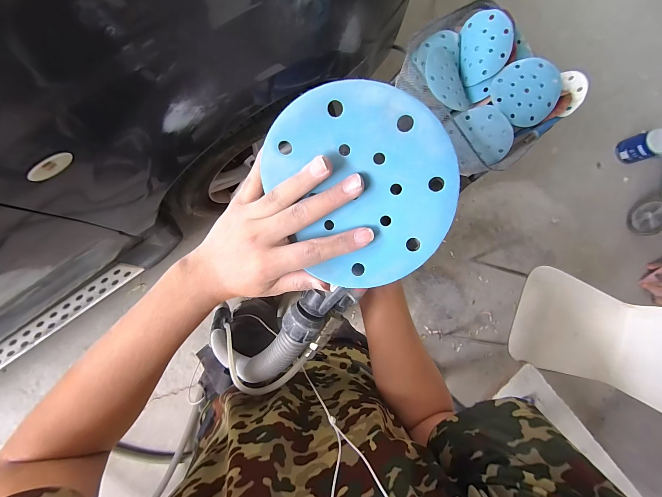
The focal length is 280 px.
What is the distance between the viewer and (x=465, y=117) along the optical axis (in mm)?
624

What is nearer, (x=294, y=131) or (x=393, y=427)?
(x=294, y=131)

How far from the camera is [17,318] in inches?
29.51

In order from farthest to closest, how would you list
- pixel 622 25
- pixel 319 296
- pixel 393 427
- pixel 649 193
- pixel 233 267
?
pixel 649 193, pixel 622 25, pixel 393 427, pixel 319 296, pixel 233 267

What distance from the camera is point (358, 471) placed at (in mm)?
240

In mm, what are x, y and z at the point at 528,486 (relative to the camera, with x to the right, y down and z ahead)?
(145, 175, 205)

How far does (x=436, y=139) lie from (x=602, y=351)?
142.8 cm

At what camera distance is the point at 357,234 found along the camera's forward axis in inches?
8.40

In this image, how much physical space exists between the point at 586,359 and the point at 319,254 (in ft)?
4.618

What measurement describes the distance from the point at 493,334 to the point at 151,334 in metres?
1.578

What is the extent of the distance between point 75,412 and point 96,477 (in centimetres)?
8.3

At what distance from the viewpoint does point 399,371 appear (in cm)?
36.1

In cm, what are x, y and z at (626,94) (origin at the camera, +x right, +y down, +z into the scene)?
(137.5, -71.5, 129.3)

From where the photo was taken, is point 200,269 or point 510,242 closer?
point 200,269

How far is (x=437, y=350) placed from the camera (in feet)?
4.516

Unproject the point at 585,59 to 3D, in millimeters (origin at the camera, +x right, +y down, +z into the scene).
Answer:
(1325, -983, 1448)

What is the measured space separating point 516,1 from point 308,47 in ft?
4.645

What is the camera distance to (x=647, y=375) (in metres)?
1.004

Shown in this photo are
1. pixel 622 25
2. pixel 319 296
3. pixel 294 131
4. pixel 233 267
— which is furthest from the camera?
pixel 622 25

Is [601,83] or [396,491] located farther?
[601,83]

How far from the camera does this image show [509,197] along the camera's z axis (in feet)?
4.713

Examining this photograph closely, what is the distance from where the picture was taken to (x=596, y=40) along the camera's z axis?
141.7cm

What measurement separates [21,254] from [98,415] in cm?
89.5
